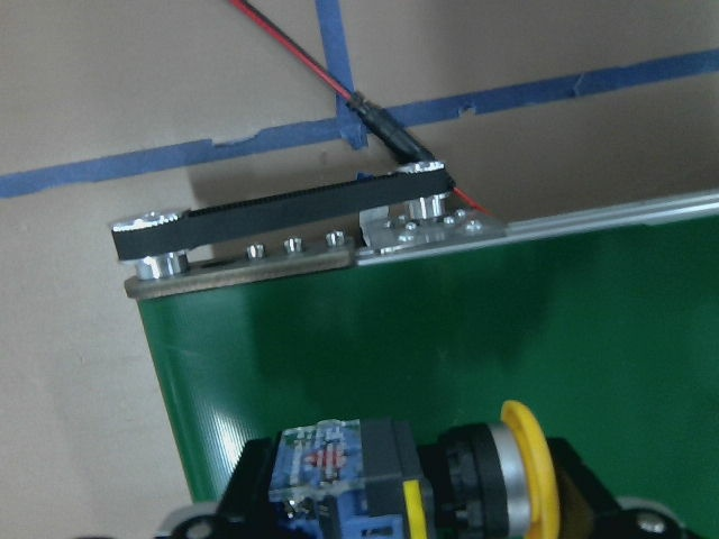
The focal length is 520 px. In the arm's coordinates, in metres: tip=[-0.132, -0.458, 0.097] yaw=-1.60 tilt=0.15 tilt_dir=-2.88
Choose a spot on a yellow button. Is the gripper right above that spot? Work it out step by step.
Yellow button: pixel (418, 469)
Spot straight below the gripper: (393, 409)
Error right in the picture ≈ 0.001 m
Error up in the picture ≈ 0.016 m (measured parallel to the ground, though from here the point appears below the landing spot)
Picture right, in the arm's axes = (cos(yaw), sin(yaw)) = (cos(-1.60), sin(-1.60)) = (-0.029, -1.000)
Picture up, in the arm's axes = (-sin(yaw), cos(yaw)) = (1.000, -0.029)
Move = error right · picture right + error up · picture up = 0.001 · (-0.029, -1.000) + 0.016 · (1.000, -0.029) = (0.016, -0.001) m
Target = tip + move = (-0.132, -0.458) + (0.016, -0.001) = (-0.116, -0.459) m
Distance to move = √(0.016² + (-0.001)²) = 0.016 m
Lined up (within 0.02 m)? 0.016 < 0.02, so yes
